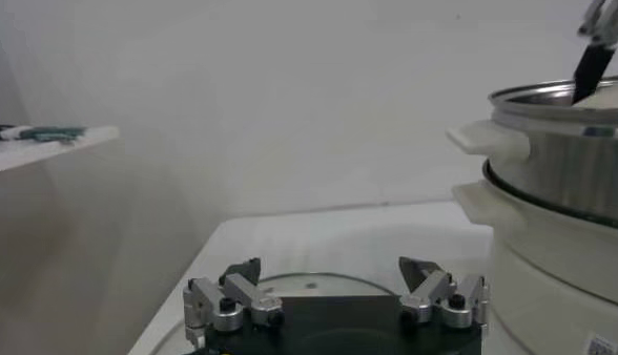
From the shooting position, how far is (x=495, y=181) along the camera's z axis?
0.987ft

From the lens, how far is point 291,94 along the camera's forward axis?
2.020 ft

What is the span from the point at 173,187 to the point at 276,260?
0.291 metres

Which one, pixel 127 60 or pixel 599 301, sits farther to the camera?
pixel 127 60

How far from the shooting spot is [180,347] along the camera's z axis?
1.171ft

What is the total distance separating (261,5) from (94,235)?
56.3 centimetres

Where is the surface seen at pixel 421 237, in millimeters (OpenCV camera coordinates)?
(175, 94, 531)

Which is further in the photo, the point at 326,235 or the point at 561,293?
the point at 326,235

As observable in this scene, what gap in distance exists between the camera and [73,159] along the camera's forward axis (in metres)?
0.665

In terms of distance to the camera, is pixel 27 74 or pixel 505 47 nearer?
pixel 505 47

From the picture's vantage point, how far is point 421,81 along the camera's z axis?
0.600 metres

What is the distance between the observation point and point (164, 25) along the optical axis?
589 millimetres

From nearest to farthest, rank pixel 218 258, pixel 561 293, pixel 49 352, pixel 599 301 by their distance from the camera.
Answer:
pixel 599 301 → pixel 561 293 → pixel 218 258 → pixel 49 352

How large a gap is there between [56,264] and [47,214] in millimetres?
115

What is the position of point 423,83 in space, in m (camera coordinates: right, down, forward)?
(0.199, -0.164, 0.602)

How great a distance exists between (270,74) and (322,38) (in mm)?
107

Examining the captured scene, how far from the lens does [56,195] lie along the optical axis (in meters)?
0.689

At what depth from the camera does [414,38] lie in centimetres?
58.0

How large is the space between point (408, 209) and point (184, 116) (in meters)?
0.446

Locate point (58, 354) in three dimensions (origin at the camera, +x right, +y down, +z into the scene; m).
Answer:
(-0.592, 0.418, 0.808)

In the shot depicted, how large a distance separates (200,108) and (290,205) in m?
0.246

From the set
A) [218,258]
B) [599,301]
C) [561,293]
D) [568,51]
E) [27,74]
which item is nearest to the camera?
[599,301]

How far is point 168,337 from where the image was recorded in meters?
0.374
